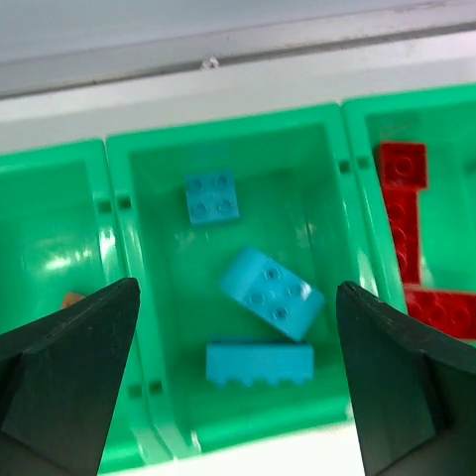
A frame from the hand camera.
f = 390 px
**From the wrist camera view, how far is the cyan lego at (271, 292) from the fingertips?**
About 0.077 metres

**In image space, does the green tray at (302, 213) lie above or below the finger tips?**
Above

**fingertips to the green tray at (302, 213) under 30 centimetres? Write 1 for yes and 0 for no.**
1

